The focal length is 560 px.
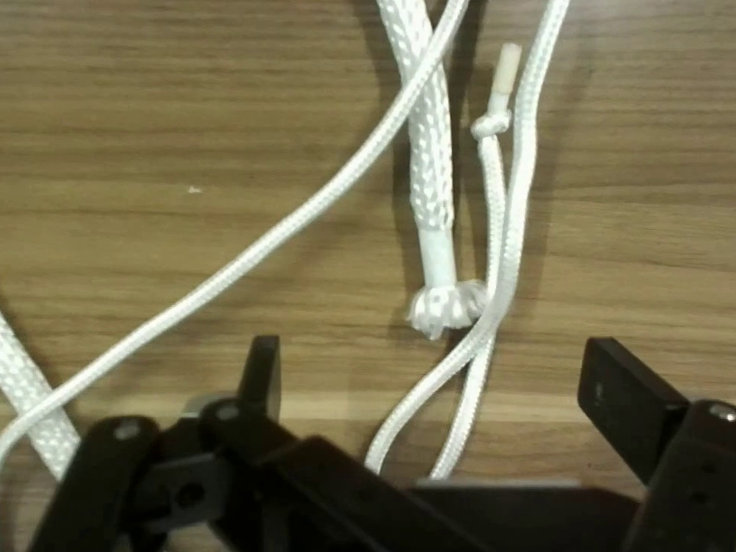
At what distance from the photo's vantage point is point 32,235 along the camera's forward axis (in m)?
0.19

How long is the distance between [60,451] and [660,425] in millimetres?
188

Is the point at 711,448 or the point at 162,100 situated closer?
the point at 711,448

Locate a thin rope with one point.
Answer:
(247,257)

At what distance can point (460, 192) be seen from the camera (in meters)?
0.20

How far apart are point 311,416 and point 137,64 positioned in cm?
13.9

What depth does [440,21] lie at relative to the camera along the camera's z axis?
0.586 ft

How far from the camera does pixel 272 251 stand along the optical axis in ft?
0.65

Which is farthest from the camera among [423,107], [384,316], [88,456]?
[384,316]

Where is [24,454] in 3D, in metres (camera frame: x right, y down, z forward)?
(-0.130, 0.068, 0.204)

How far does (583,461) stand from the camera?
0.23 metres

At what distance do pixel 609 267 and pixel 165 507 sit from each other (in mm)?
174

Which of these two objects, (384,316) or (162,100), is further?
(384,316)

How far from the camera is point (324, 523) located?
82 mm

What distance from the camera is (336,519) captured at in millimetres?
80

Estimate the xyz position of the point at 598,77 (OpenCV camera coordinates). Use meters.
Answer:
(0.079, -0.068, 0.201)

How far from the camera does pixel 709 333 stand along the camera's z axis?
228 millimetres

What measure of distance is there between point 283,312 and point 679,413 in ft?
0.41
